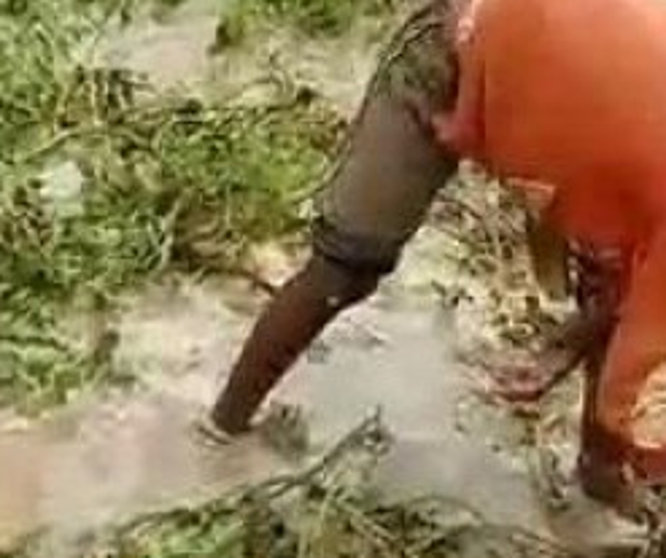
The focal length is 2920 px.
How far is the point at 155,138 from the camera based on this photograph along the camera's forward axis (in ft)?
17.0

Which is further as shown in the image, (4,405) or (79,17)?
(79,17)

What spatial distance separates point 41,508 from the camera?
168 inches

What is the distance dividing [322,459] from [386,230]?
1.33ft

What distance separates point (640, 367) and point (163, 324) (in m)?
1.21

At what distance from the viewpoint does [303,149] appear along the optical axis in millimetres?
5142

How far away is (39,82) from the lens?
17.3ft

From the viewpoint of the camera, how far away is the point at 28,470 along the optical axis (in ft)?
14.3

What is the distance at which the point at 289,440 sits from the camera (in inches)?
176

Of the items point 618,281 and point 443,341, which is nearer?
point 618,281

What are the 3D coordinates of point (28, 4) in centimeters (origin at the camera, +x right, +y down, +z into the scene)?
(-58, -52, 558)

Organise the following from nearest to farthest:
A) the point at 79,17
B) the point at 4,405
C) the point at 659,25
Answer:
the point at 659,25
the point at 4,405
the point at 79,17

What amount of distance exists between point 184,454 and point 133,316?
395 mm

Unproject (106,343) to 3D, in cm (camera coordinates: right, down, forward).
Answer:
(-36, 10, 463)

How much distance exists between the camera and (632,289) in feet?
12.3

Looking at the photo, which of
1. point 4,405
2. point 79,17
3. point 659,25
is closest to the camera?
point 659,25

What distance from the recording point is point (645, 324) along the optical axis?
3.71 m

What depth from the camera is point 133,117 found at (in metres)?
5.23

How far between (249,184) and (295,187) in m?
0.08

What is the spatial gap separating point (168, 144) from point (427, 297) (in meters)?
0.59

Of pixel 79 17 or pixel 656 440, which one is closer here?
pixel 656 440

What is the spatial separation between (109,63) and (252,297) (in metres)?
0.83

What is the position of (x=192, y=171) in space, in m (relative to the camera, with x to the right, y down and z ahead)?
(-0.24, -0.19, 5.02)
